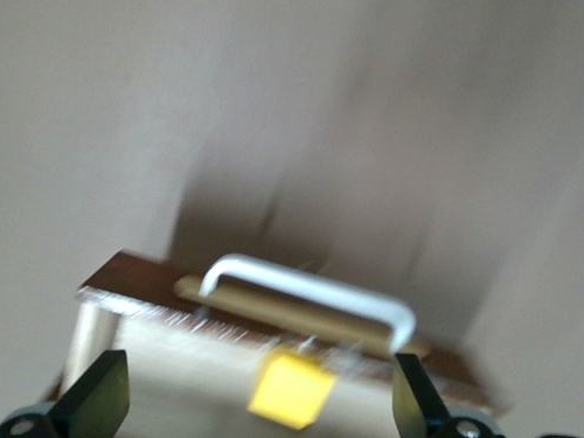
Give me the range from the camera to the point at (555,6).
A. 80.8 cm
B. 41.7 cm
B
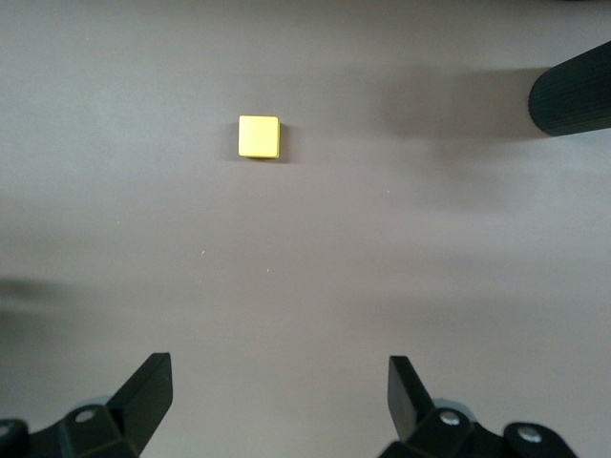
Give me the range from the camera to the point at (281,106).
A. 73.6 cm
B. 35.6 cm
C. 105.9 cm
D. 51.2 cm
D
